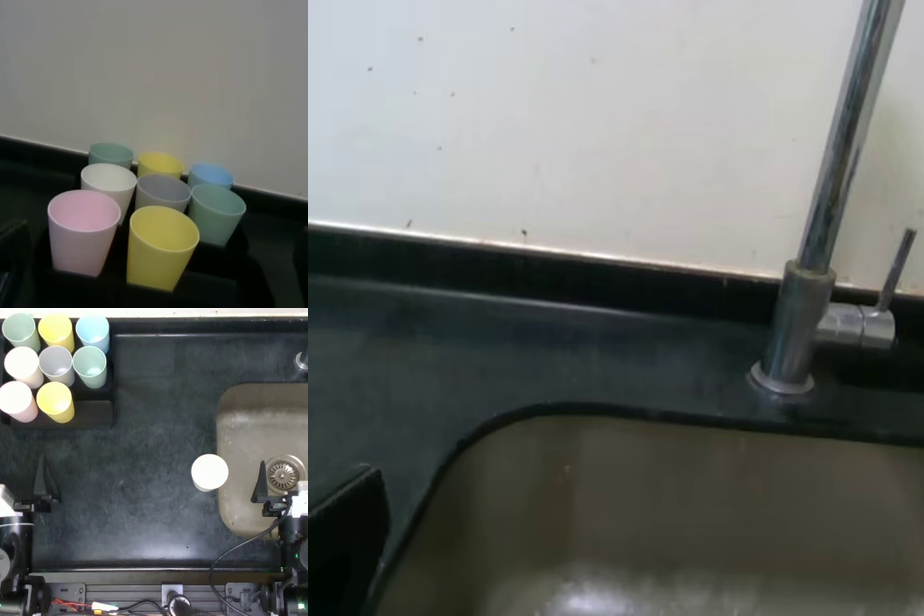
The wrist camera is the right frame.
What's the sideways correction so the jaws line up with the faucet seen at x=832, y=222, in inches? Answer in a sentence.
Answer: The side-to-side move that centers the gripper on the faucet seen at x=832, y=222 is 4.0 in right.
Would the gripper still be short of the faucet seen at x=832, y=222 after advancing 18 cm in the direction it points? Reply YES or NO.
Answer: YES
